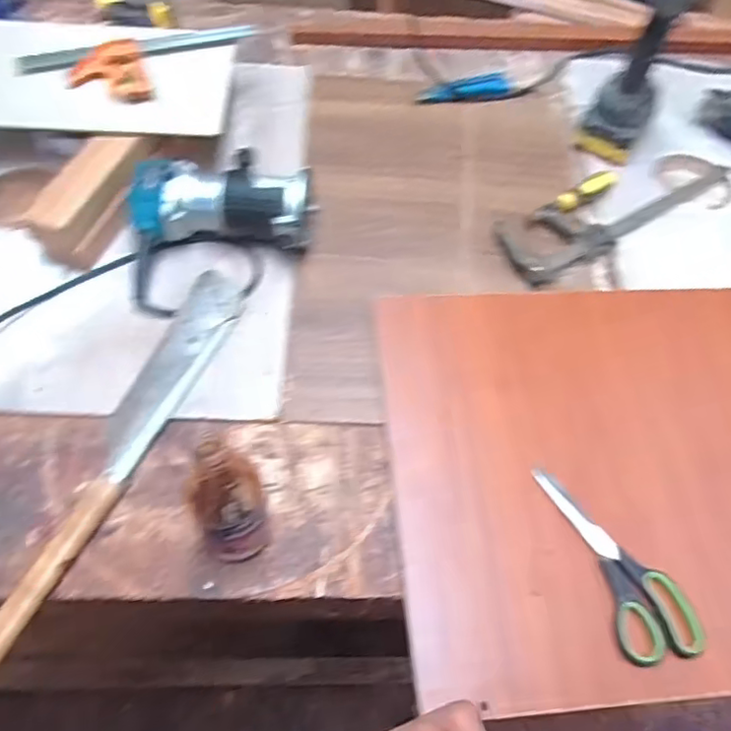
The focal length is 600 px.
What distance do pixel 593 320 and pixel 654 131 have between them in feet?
1.42

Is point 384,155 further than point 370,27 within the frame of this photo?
No

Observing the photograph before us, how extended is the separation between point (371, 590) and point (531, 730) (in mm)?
868

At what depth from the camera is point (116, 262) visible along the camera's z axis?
703 mm

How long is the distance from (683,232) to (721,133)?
22.8cm

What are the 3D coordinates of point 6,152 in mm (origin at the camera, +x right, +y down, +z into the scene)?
(-470, -277, 807)

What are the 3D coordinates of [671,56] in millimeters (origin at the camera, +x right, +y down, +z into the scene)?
(517, -518, 1039)

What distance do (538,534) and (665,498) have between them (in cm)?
14.0

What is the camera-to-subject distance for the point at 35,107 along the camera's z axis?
771 millimetres

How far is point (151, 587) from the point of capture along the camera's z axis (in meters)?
0.50

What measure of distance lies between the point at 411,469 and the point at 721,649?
299 millimetres

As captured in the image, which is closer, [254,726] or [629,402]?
[629,402]

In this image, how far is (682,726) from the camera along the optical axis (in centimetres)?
116.0

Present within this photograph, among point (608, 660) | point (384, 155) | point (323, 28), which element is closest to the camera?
point (608, 660)

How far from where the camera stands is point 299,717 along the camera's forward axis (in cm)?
114.8

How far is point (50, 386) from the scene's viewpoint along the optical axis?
0.61m

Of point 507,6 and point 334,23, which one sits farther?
point 507,6

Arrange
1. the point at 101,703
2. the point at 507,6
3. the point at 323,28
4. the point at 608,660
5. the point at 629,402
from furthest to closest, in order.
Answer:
the point at 507,6 > the point at 101,703 > the point at 323,28 > the point at 629,402 > the point at 608,660

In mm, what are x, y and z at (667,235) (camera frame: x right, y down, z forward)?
(399, -169, 797)

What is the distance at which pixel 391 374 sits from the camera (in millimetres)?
600

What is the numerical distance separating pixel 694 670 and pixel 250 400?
0.46m

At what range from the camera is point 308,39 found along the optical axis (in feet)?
3.18

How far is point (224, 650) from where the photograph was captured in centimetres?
120.4
